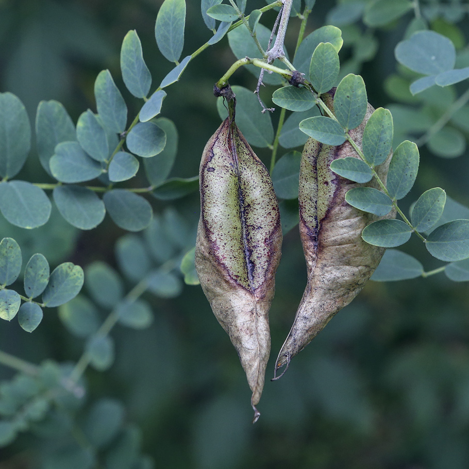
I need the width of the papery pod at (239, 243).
roughly 1.7cm
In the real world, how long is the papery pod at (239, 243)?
I'd put the papery pod at (239, 243) at 6.5cm.
